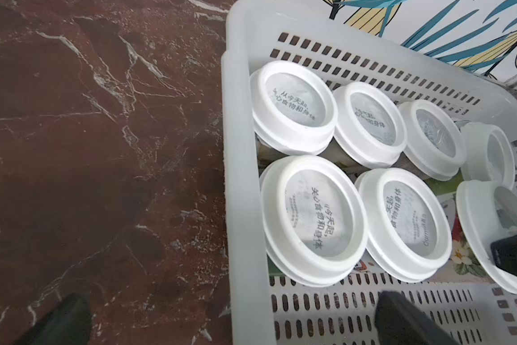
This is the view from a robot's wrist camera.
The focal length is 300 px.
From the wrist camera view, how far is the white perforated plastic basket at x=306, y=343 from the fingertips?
I estimate 15.8 cm.
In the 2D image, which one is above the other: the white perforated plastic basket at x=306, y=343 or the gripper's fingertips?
The gripper's fingertips appear above the white perforated plastic basket at x=306, y=343 in the 2D image.
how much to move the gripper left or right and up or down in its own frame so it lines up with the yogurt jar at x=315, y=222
The gripper should go 5.0 cm right and 3.8 cm down.
